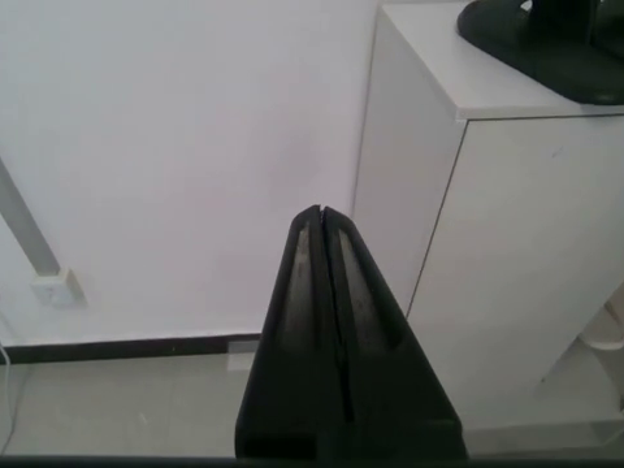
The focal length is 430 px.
Checking: how far is the surface at (503, 219) from my camera right now? (Unit: millimeters) Answer in JSON.
=> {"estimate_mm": 393}
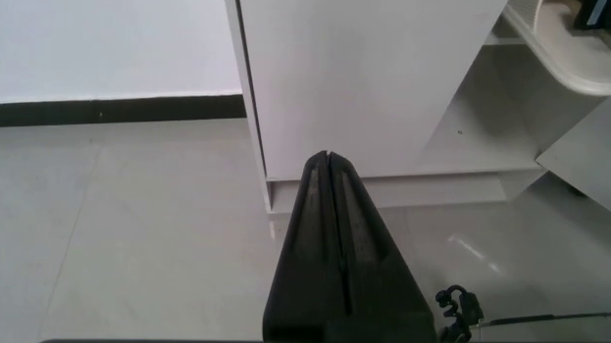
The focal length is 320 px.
Checking: how far is the surface at (121, 290) from my camera right now? (Unit: millimeters) Answer in JSON.
=> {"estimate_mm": 554}
